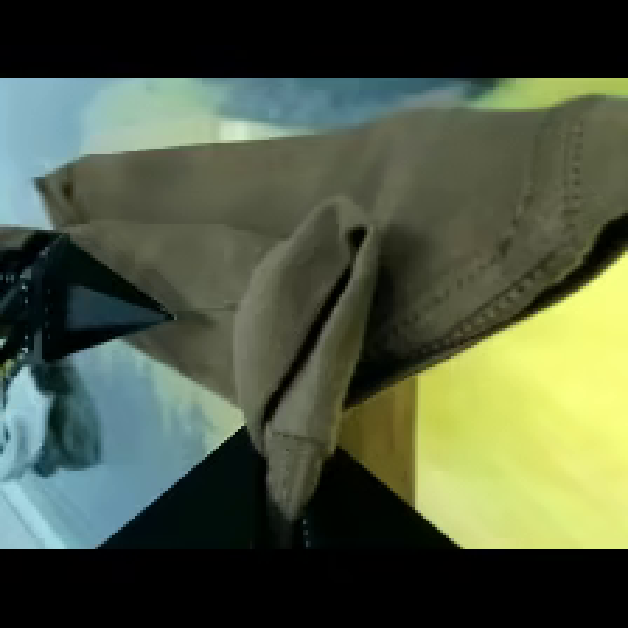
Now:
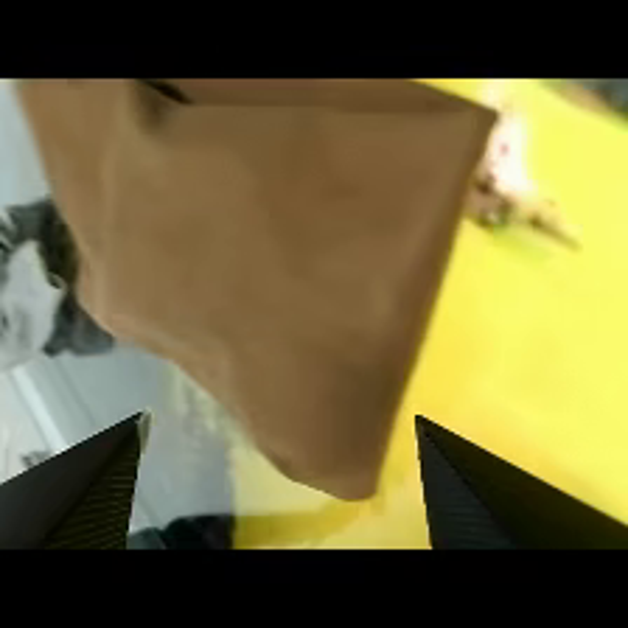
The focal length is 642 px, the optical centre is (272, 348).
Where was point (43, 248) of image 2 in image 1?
[37, 370]
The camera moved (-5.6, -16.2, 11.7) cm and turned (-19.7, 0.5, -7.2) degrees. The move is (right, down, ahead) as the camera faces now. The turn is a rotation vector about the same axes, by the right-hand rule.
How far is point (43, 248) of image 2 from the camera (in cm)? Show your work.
Match in image 1: (37, 370)
Lens distortion: small
With the camera's turn undone = (37, 370) rotated by (19.7, -0.5, 7.2) degrees = (30, 110)
Shift in y = 110 - 248 = -138 px
Pixels from centre = 110 - 348 = -238 px
Depth = (focal length * move down - pixels from centre * move ahead) / shift = (642 * (-16.2) - (-238) * 11.7) / (-138) = (-10400.4 - (-2784.6)) / (-138) = -7615.8 / (-138) = 55.2 cm
